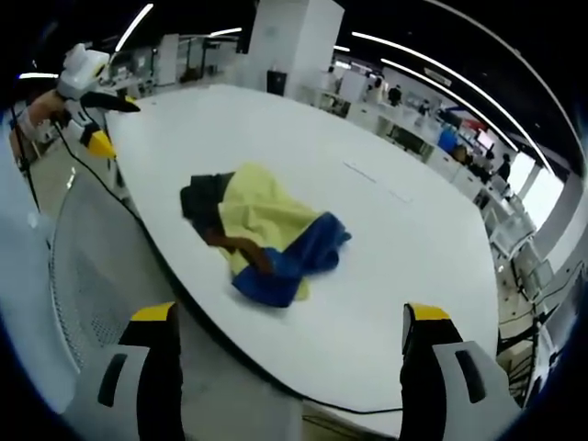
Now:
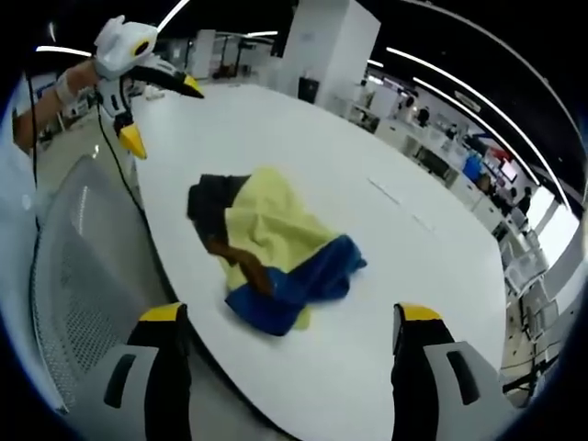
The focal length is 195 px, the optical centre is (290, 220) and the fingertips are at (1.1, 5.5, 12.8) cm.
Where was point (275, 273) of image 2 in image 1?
[272, 252]
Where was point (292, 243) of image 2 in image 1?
[282, 225]
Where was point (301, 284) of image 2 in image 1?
[296, 259]
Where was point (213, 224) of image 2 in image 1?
[209, 219]
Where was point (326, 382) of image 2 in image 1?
[333, 344]
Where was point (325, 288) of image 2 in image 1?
[317, 260]
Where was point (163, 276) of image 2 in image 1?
[169, 273]
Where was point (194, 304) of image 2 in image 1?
[203, 292]
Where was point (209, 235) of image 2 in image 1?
[207, 230]
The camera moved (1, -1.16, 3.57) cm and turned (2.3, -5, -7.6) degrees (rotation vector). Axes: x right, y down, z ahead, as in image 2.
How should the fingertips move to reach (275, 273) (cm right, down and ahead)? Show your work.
In image 1: (272, 252)
Lens distortion: small
With the camera's turn undone = (272, 252) rotated by (-2.3, 5, 7.6) degrees = (284, 258)
Parallax in y = 258 - 273 = -15 px
Pixels from centre = 258 - 220 = 38 px
Depth = (focal length × move down - pixels from centre × move ahead) / parallax = (195 × (-1.16) - 38 × 3.57) / (-15) = (-226.2 - 135.66) / (-15) = -361.86 / (-15) = 24.1 cm
Right of the camera ≈ -1.9 cm
Down from the camera ≈ 6.7 cm
From the fingertips = (right, down, depth) - fingertips = (-1.9, 6.7, 24.1) - (1.1, 5.5, 12.8) = (-3.0, 1.2, 11.3) cm
If I closed now, would that point be between the fingertips? no
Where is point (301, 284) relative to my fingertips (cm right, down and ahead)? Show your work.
In image 1: (296, 259)
Lens distortion: too large to triangulate
Depth by eye ≈ 23.8 cm
Right of the camera ≈ 1.5 cm
Down from the camera ≈ 8.1 cm
From the fingertips = (right, down, depth) - fingertips = (1.5, 8.1, 23.8) - (1.1, 5.5, 12.8) = (0.4, 2.6, 11.0) cm
If I closed now, would that point be between the fingertips? no
